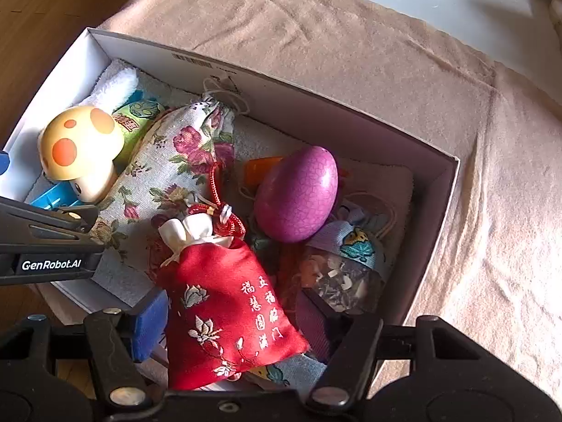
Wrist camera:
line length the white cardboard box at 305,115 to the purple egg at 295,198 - 8 centimeters
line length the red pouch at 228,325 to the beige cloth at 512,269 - 27 centimeters
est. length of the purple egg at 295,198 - 6 centimeters
